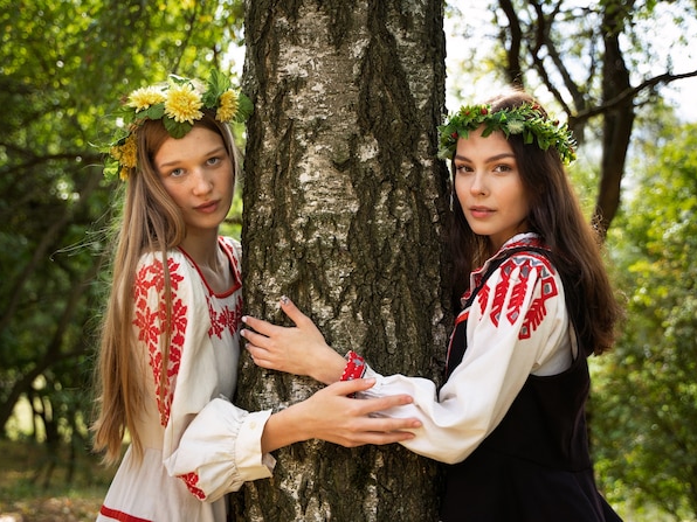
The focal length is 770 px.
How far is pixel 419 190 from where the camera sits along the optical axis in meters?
2.20

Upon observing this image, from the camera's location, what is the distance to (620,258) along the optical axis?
8.49 metres

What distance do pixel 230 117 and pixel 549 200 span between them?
3.12ft

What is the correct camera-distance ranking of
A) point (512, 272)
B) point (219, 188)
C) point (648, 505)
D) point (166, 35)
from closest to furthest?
point (512, 272), point (219, 188), point (166, 35), point (648, 505)

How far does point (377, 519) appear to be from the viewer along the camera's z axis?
203cm

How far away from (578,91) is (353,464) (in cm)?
452

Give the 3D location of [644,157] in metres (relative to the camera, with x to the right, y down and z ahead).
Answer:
(4.20, -1.48, 10.96)

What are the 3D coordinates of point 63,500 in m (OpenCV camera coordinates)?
(-2.77, 2.33, 7.50)

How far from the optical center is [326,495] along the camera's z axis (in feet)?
6.68

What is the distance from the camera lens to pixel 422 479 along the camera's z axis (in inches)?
81.9

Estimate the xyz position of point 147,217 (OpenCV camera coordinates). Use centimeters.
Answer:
(-60, -13, 229)

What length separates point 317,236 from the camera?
211cm

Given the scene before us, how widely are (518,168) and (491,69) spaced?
4910 millimetres

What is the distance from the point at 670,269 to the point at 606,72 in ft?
7.87

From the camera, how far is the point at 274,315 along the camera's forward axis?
7.05ft

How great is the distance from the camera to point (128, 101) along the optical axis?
2.44m

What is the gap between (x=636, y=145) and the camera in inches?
405

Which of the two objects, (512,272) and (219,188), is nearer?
(512,272)

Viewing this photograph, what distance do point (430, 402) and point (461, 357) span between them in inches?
7.3

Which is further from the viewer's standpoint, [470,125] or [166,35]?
[166,35]

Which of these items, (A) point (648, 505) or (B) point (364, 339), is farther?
(A) point (648, 505)

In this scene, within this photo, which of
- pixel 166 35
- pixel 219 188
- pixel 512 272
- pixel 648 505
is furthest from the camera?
pixel 648 505

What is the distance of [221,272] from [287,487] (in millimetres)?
792
